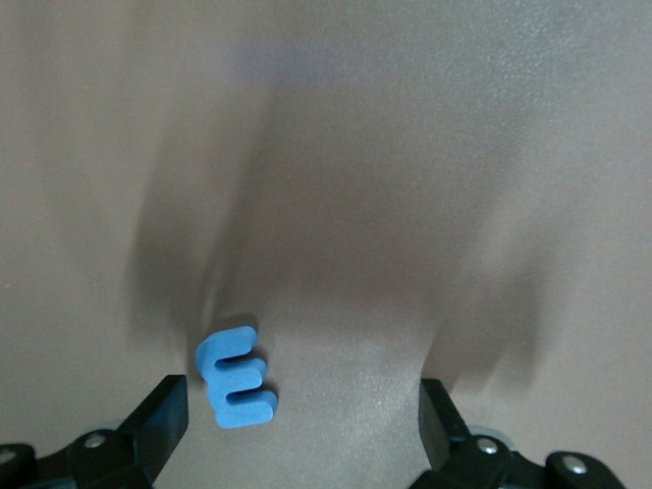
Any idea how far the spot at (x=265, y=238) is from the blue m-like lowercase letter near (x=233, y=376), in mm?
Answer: ~53 mm
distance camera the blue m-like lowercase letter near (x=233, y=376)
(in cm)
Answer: ~14.7 cm
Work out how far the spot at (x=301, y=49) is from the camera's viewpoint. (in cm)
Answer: ~13.0 cm
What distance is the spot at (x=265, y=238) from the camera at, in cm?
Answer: ~14.3 cm
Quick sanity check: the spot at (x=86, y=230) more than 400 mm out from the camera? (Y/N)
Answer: N
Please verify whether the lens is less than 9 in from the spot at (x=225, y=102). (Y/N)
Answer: Y
